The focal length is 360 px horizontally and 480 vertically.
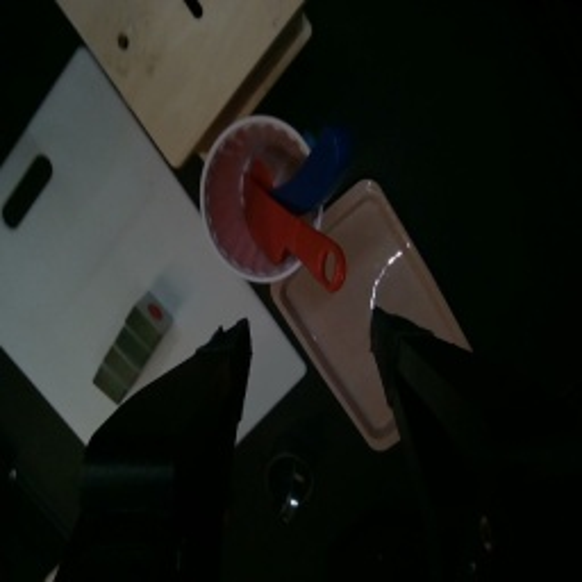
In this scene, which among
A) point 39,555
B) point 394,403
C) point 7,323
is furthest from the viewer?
point 39,555

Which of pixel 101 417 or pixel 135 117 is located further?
pixel 101 417

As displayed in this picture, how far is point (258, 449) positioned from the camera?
1.486ft

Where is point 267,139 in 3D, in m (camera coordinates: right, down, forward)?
(-0.022, -0.096, 0.301)

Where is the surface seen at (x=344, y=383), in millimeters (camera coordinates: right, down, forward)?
(62, 84, 435)

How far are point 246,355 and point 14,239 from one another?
40.9cm

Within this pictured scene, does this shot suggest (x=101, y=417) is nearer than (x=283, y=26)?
No

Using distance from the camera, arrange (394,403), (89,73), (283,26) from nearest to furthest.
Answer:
1. (394,403)
2. (283,26)
3. (89,73)

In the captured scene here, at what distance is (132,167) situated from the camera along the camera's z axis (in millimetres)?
387

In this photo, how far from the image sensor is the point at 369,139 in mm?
379

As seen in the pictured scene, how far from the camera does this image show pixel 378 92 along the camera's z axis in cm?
36.9

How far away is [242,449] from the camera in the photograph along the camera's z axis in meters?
0.453

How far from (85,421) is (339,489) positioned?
334mm

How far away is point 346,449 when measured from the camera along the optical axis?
0.450 meters

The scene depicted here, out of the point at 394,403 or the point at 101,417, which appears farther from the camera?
the point at 101,417

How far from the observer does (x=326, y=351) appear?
16.86 inches

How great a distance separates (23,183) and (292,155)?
0.314m

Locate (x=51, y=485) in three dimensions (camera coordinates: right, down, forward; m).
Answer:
(-0.326, 0.195, 0.473)

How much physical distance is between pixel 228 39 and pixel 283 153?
0.082 m

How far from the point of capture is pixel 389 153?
0.381 m

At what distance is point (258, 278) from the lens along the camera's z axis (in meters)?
0.297

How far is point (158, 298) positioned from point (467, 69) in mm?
384
